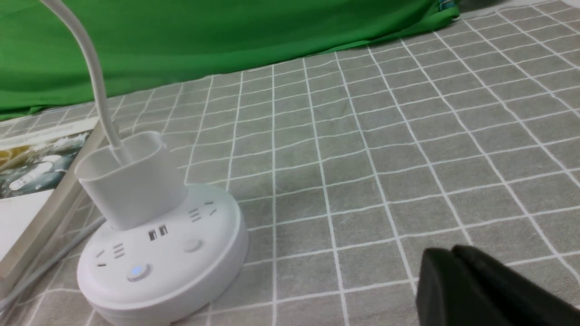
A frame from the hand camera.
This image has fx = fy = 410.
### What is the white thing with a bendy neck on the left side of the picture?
It looks like a desk lamp with a round base and a built-in cup.

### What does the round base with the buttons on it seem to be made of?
White plastic

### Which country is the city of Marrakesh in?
Morocco

### How far does the desk lamp at column 162, row 254 lie from the point of view of this shot?
about 12.2 in

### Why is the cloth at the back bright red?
The cloth at the back is actually green, not red.

### So is the spot at pixel column 259, row 123 further from the camera than 10 in, would you say? Reply YES or NO.
YES

### How far does the camera sit from the spot at pixel column 70, row 18?
about 10.4 in

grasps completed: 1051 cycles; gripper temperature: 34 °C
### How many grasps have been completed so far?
1051 cycles

